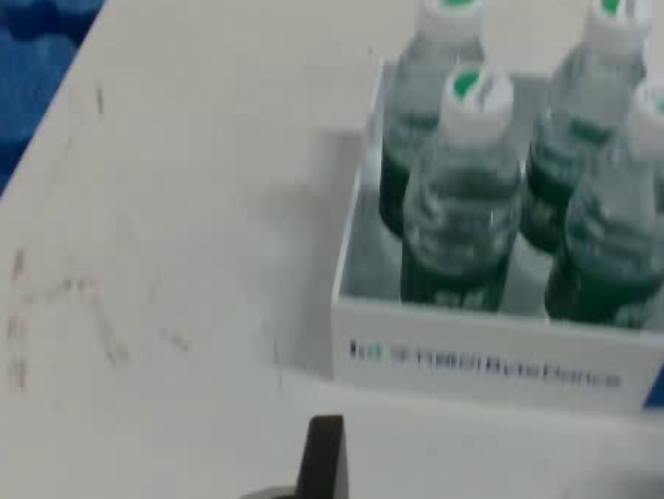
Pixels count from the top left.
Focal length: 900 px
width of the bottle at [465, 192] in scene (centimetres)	5.3
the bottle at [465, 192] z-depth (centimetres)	42.4
